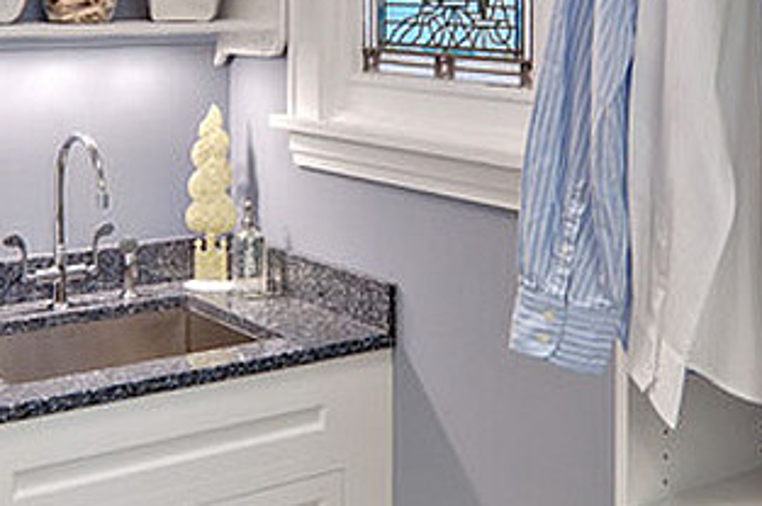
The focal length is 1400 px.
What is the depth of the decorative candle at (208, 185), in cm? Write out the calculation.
Edges: (211, 105), (211, 284)
Actual size: about 38.1 cm
Size in pixels = 284 - 105 = 179 px
Distance from the camera = focal length * actual size / size in pixels = 1400 * 38.1 / 179 = 298.0 cm
